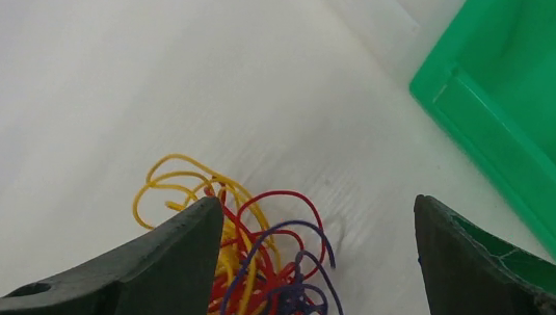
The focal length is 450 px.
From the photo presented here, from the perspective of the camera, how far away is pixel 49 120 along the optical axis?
32.3cm

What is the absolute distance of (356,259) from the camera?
9.15 inches

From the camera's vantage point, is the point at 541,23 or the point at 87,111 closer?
the point at 541,23

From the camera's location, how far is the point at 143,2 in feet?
1.061

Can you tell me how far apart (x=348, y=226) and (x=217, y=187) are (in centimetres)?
8.1

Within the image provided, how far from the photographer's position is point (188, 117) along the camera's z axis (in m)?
0.287

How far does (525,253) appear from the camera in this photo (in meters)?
0.090

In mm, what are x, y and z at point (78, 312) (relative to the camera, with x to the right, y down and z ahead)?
(-28, 22, 66)

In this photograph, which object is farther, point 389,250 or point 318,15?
point 318,15

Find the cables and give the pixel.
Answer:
[245, 308]

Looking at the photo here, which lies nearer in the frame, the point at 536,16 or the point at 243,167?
the point at 536,16

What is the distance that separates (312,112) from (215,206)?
5.23 inches

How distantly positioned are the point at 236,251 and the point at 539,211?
145 millimetres

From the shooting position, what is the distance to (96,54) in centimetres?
32.4

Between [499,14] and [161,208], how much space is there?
210 mm

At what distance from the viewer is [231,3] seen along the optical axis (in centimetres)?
30.0

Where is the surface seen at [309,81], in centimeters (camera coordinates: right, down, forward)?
(1.9, -4.5, 26.7)

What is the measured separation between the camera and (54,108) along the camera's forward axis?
32.3 centimetres
